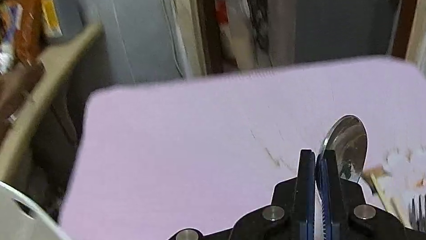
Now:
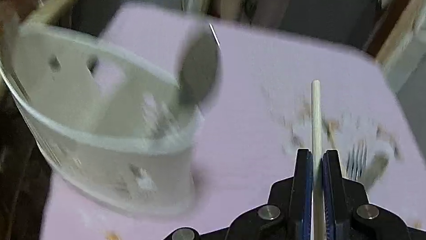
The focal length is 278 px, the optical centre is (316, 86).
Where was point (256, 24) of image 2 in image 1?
[274, 56]
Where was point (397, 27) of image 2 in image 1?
[418, 9]
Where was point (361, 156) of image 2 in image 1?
[425, 202]
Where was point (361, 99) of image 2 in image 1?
[405, 118]
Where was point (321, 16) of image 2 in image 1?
[335, 26]
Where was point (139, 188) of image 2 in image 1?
out of view
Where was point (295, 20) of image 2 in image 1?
[309, 39]
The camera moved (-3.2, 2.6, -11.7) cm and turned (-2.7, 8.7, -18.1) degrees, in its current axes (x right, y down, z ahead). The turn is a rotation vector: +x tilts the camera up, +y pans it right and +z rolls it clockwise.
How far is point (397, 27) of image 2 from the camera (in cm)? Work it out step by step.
Match in image 1: (418, 9)
Lens distortion: too large to triangulate
Depth by eye ~ 98.5 cm
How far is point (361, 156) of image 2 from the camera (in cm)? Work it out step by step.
Match in image 1: (425, 202)
Lens distortion: too large to triangulate
Depth by eye ~ 36.2 cm
